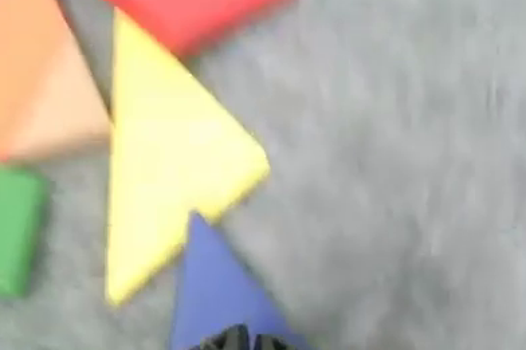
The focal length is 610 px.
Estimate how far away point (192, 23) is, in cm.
19.7
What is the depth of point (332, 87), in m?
0.224
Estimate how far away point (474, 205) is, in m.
0.226
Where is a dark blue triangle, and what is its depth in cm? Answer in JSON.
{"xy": [219, 295], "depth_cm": 17.3}
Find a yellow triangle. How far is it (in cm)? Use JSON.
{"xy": [183, 157], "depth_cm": 18.5}
